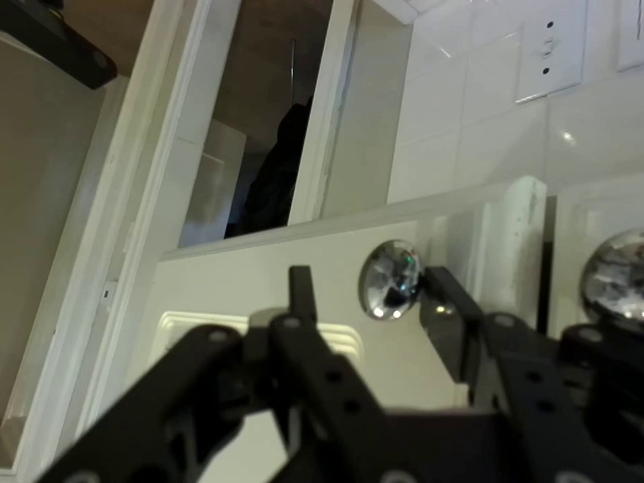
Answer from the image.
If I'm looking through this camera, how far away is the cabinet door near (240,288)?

1.0 feet

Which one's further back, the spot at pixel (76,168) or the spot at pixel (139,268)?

the spot at pixel (76,168)

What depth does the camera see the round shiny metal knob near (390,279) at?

0.6 feet

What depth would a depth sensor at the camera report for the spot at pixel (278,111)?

9.8 feet

